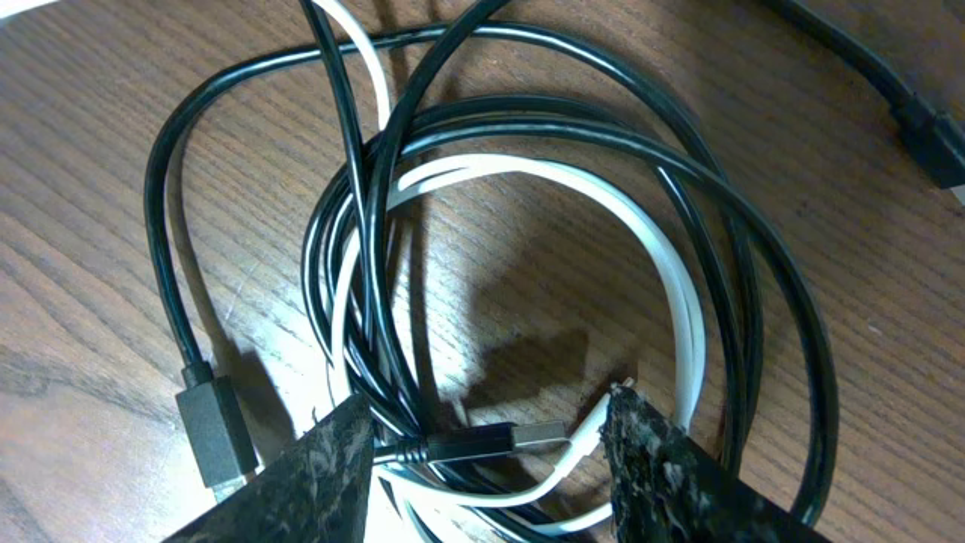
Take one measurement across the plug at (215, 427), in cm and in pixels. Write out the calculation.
True size ≈ 1.4 cm
Edge pixels: (189, 437), (242, 419)
Size in the image = √((242 − 189)² + (437 − 419)²) = 56 px
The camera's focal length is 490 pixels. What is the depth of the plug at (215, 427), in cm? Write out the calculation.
Distance from the camera = focal length × true size ÷ size in the image = 490 × 1.4 ÷ 56 = 12.2 cm
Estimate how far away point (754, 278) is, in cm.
12.8
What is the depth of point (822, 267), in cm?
13.0
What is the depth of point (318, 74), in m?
0.14
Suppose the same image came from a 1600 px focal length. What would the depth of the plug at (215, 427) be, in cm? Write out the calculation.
Distance from the camera = focal length × true size ÷ size in the image = 1600 × 1.4 ÷ 56 = 40.0 cm
